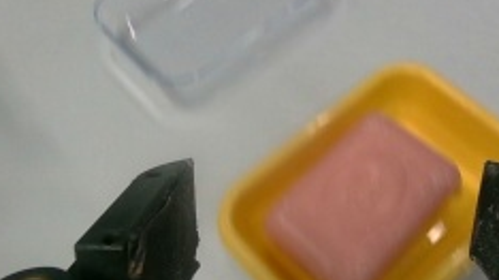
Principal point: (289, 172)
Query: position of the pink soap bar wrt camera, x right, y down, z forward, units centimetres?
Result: (2.8, 1.4, 19.3)
